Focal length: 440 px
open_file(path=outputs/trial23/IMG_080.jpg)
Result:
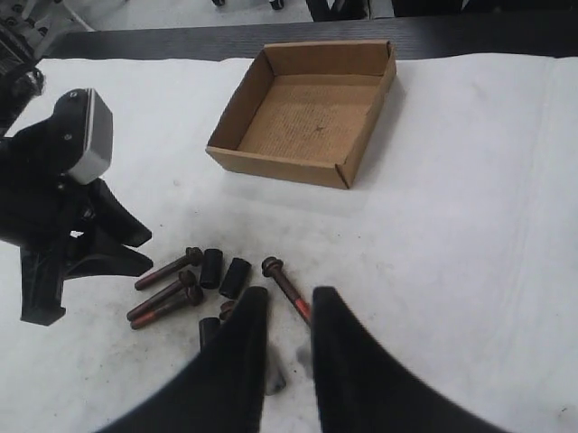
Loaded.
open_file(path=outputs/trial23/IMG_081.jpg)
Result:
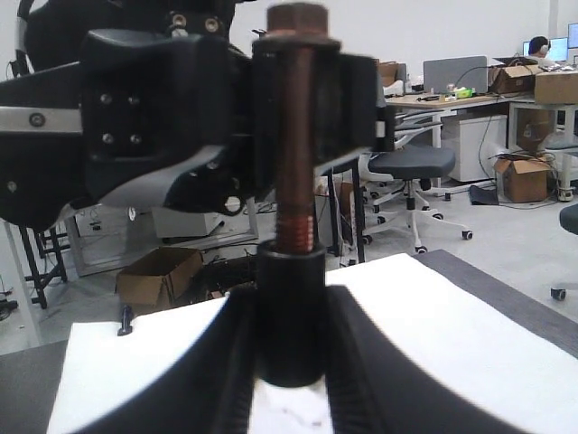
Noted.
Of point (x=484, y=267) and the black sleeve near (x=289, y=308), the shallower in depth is the black sleeve near (x=289, y=308).
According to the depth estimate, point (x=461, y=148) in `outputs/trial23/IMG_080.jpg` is 15.5 inches from the camera.
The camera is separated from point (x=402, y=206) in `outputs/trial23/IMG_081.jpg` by 119.1 inches.
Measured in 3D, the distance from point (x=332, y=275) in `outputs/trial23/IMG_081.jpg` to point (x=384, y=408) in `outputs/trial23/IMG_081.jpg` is 29.3 inches.
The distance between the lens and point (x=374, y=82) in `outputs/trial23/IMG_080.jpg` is 18.5 inches.
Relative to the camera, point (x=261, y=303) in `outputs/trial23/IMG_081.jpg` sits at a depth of 4.3 inches.
